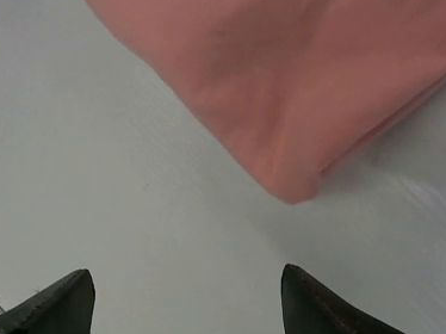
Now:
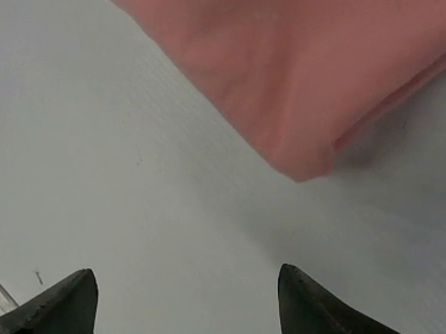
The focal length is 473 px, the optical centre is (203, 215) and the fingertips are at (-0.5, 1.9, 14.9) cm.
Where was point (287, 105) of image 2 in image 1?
[281, 142]
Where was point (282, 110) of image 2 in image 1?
[276, 146]
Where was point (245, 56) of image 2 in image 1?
[245, 102]
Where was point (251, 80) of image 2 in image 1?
[250, 121]
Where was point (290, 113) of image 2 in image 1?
[283, 149]
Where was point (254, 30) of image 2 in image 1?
[254, 82]
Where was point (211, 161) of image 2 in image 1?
[212, 187]
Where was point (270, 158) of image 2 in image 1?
[265, 185]
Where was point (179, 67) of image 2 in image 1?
[190, 109]
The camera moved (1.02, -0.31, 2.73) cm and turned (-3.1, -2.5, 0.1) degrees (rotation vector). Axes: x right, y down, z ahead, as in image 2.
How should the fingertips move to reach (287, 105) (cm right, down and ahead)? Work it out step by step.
In image 1: (281, 142)
Lens distortion: small
With the camera's turn undone = (281, 142) rotated by (3.1, 2.5, -0.1) degrees = (303, 115)
Shift in x = 303 - 287 = 16 px
Pixels from centre = 303 - 203 = 100 px
Depth = (focal length * move right - pixels from centre * move ahead) / shift = (473 * 1.02 - 100 * 2.73) / 16 = (482.46 - 273) / 16 = 209.46 / 16 = 13.1 cm
Right of the camera = (x - centre x) * depth / focal length = (287 - 203) * 13.1 / 473 = 2.3 cm
Down from the camera = (y - centre y) * depth / focal length = (105 - 215) * 13.1 / 473 = -3.0 cm
Offset = (right, down, depth) - fingertips = (2.3, -3.0, 13.1) - (-0.5, 1.9, 14.9) = (2.8, -4.9, -1.8) cm
Would the fingertips close on that exact spot? no
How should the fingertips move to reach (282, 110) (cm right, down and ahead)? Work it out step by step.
In image 1: (276, 146)
Lens distortion: small
With the camera's turn undone = (276, 146) rotated by (3.1, 2.5, -0.1) degrees = (298, 119)
Shift in x = 298 - 282 = 16 px
Pixels from centre = 298 - 203 = 95 px
Depth = (focal length * move right - pixels from centre * move ahead) / shift = (473 * 1.02 - 95 * 2.73) / 16 = (482.46 - 259.35) / 16 = 223.11 / 16 = 13.9 cm
Right of the camera = (x - centre x) * depth / focal length = (282 - 203) * 13.9 / 473 = 2.3 cm
Down from the camera = (y - centre y) * depth / focal length = (110 - 215) * 13.9 / 473 = -3.1 cm
Offset = (right, down, depth) - fingertips = (2.3, -3.1, 13.9) - (-0.5, 1.9, 14.9) = (2.8, -5.0, -1.0) cm
Would the fingertips close on that exact spot? no
